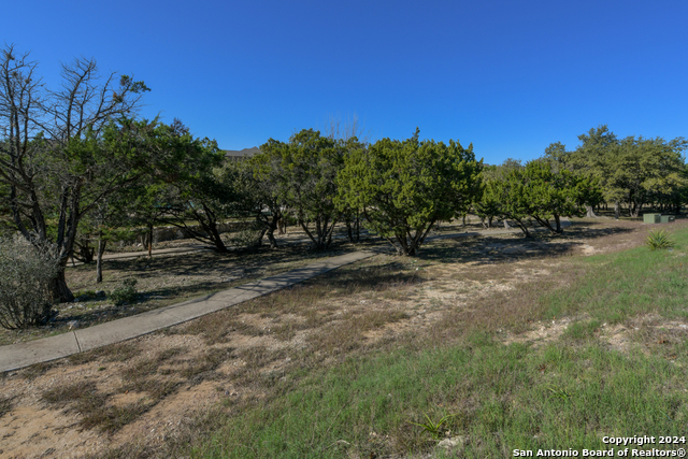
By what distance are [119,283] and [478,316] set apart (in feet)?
42.4

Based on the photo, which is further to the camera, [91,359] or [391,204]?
[391,204]

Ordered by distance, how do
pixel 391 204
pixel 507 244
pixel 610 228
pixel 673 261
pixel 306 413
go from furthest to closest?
pixel 610 228 > pixel 507 244 > pixel 391 204 > pixel 673 261 > pixel 306 413

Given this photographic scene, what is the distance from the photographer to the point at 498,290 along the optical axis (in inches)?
337

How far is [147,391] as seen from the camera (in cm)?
415

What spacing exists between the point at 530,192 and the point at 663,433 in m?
20.0

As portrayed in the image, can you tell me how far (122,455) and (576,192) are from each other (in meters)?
23.5

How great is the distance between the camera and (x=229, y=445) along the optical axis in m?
2.91

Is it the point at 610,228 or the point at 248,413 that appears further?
the point at 610,228

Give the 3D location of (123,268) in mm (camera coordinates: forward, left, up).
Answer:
(15523, 11216, -1965)

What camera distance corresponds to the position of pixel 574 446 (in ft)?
7.36

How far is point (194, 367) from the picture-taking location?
4.80 metres

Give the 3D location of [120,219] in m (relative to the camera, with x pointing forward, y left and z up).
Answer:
(13.39, 9.77, 0.42)

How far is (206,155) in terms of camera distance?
12.1 metres

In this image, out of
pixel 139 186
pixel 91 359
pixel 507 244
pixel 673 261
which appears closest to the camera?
pixel 91 359

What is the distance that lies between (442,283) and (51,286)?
11.4 metres

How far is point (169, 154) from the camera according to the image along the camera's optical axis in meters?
9.40

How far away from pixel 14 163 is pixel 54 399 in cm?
783

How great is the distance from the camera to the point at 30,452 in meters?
3.16

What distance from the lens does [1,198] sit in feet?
29.4

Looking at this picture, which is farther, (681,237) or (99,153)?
(681,237)

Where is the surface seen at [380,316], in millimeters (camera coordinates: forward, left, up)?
(6750, -795, -1922)

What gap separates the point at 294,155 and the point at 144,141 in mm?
7267
